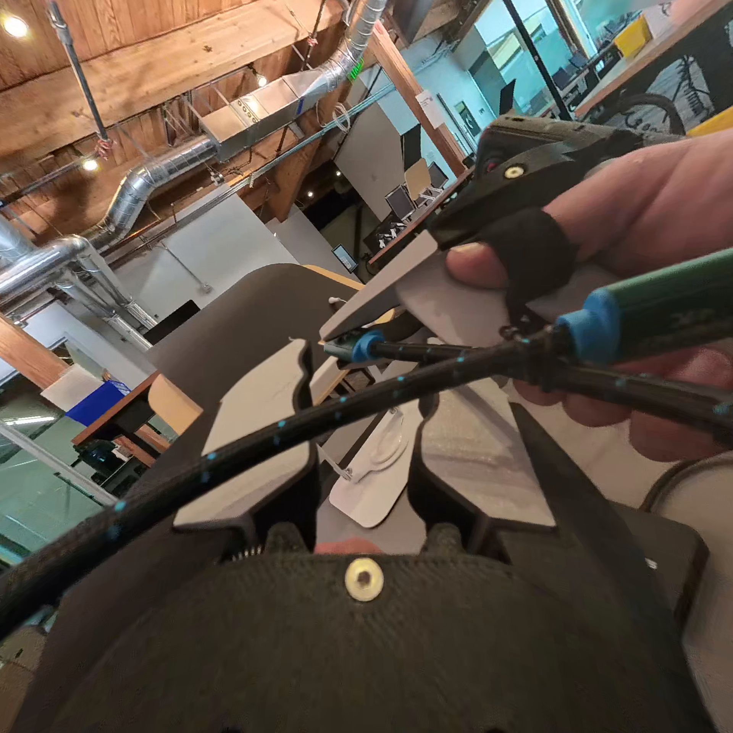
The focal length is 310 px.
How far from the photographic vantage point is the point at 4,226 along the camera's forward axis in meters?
2.096

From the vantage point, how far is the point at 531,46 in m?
2.615

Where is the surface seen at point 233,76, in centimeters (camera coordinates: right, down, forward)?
(-157.0, -340.7, 361.8)

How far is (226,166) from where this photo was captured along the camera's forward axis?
3.687 metres

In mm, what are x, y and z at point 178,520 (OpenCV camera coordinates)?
(-37, 31, 61)

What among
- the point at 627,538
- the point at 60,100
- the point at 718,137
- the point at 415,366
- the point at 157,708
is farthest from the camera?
the point at 60,100

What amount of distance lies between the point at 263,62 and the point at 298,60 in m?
0.619

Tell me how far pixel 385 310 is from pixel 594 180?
0.086m

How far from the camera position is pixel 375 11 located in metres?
3.225

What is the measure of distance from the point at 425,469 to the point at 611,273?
0.370 ft

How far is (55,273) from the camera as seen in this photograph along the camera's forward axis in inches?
99.33

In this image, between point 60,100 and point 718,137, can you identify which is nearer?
point 718,137

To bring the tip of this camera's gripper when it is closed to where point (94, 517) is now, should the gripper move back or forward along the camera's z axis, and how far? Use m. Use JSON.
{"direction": "back", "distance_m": 0.090}

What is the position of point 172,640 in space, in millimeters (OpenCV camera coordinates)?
(-27, 38, 43)

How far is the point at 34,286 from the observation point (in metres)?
2.416

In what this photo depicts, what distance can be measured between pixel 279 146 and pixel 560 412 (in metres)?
5.778

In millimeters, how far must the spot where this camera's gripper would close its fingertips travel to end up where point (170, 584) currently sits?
108

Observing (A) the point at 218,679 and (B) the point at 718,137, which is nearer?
(A) the point at 218,679

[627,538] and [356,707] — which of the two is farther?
[627,538]

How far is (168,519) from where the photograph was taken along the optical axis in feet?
0.200

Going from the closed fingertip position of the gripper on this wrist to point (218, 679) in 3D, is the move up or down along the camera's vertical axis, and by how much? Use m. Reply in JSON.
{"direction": "down", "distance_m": 0.051}

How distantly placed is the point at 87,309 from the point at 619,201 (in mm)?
4878

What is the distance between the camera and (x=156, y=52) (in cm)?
262.6

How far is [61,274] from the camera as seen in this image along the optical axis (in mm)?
2573

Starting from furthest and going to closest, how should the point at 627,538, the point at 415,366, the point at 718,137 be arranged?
the point at 415,366 → the point at 718,137 → the point at 627,538

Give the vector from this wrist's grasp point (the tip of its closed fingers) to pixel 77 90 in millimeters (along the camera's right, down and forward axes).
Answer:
(-2211, -2104, 2211)

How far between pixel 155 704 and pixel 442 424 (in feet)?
0.229
